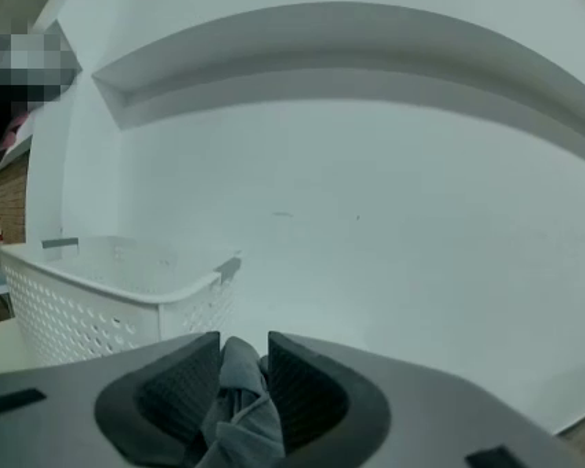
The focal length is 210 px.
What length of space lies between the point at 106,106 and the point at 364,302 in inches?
37.74

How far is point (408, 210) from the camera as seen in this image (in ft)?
1.528

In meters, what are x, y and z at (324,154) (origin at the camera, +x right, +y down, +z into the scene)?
(0.079, -0.184, 0.476)

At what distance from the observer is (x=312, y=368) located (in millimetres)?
75

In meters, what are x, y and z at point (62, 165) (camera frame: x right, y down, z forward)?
(-0.623, -0.204, 0.343)

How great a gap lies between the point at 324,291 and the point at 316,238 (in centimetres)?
12.9

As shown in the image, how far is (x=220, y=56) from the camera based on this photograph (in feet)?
1.470

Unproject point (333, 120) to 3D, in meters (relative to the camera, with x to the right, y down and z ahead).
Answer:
(0.104, -0.268, 0.469)

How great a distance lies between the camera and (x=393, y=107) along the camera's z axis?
453 millimetres

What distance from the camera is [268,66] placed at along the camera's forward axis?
0.469 meters

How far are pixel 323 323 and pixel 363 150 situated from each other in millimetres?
418

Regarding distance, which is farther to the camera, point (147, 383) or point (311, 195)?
point (311, 195)

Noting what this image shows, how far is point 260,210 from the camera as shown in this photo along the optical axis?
49.7 cm

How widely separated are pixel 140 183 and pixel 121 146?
178 mm

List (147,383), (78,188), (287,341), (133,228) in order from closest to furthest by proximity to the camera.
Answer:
(147,383) < (287,341) < (78,188) < (133,228)

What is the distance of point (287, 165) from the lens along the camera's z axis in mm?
485

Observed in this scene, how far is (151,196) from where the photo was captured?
20.60 inches

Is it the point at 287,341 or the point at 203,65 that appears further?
the point at 203,65

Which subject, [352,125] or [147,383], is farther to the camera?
[352,125]

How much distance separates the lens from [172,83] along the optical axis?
0.493 meters

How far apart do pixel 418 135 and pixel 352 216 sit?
25.4 centimetres

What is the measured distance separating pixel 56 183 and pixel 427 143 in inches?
38.97

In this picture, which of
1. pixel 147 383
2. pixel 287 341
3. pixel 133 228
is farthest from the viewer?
pixel 133 228
